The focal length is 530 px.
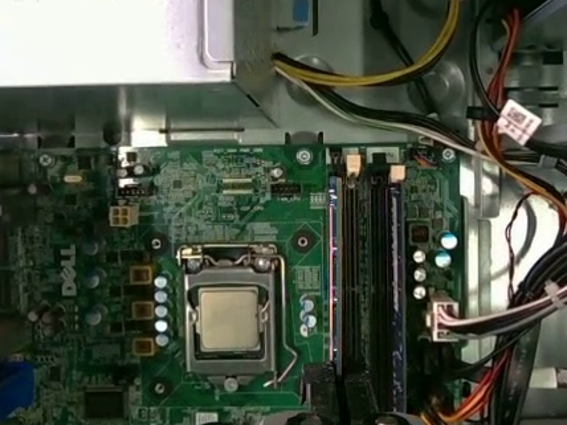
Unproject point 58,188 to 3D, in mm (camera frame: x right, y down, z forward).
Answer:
(-115, -12, 274)

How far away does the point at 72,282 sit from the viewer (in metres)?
0.277

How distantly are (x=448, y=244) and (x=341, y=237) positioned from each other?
0.053 metres

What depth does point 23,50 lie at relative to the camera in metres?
0.127

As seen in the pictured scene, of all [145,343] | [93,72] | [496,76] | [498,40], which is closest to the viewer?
[93,72]

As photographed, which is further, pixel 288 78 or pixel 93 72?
pixel 288 78

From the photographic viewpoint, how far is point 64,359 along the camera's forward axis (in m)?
0.280

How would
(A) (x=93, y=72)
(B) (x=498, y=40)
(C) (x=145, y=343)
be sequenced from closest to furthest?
(A) (x=93, y=72) → (B) (x=498, y=40) → (C) (x=145, y=343)

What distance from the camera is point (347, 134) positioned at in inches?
10.59

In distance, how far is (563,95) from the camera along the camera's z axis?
26.0cm

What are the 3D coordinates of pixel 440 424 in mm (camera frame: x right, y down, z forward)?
(67, 90, 225)

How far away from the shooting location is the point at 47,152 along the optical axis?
0.892 feet

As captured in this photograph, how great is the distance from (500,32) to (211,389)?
0.230m

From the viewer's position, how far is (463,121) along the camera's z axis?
26.2 cm

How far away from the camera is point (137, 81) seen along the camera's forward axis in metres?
0.126

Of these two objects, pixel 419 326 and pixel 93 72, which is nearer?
pixel 93 72

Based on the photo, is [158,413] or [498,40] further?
[158,413]

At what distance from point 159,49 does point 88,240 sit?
0.174 meters

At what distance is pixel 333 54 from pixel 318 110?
0.030 metres

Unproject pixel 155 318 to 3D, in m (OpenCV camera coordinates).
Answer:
(-0.065, 0.054, 0.274)

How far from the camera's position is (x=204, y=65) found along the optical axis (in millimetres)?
124

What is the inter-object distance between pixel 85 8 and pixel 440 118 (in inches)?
7.44

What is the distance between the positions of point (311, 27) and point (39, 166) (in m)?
0.158
